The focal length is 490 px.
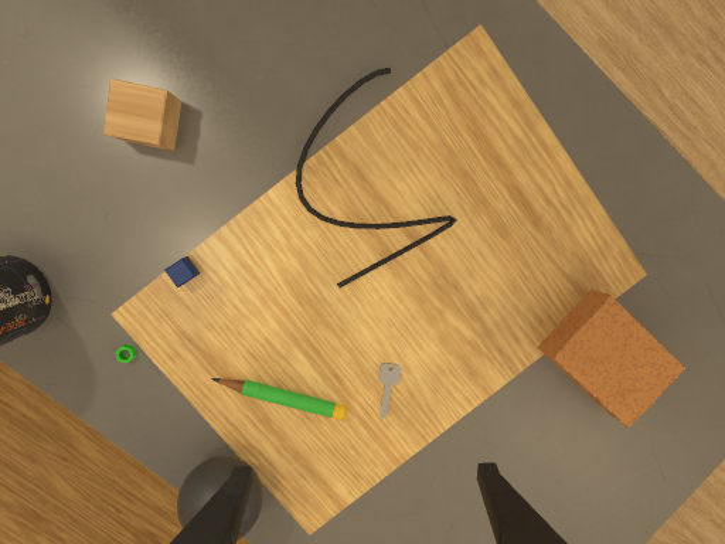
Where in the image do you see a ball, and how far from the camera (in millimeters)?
[208,485], 373 millimeters

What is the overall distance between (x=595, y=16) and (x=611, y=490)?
4.043 feet

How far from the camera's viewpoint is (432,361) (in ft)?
1.421

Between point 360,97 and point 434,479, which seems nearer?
point 360,97

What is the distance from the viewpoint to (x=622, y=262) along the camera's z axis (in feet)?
1.432

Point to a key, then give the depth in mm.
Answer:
[388,381], 428 mm

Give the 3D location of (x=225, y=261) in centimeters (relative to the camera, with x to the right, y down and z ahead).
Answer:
(-11.2, -0.9, 40.6)

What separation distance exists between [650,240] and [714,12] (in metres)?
1.266

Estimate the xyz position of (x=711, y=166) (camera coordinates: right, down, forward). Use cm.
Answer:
(95.3, -28.8, 134.8)

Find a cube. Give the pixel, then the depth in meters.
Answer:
[142, 115], 0.350 meters

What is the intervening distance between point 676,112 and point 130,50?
55.41 inches

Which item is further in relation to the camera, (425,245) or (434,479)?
(434,479)

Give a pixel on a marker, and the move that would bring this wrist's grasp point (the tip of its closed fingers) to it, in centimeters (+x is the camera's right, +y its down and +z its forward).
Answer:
(285, 398), offset (-6.5, 3.9, 24.9)

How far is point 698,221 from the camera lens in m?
0.438

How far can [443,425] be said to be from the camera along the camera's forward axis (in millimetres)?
442

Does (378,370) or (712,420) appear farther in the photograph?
(712,420)

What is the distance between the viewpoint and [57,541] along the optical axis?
0.689m

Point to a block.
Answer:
(181, 271)

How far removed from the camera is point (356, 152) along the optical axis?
1.325 feet

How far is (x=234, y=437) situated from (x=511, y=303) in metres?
0.267

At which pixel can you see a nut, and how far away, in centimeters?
[121, 354], 40.6 centimeters

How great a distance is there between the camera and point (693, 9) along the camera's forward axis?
128.7 centimetres

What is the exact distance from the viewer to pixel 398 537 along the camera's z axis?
0.453 meters
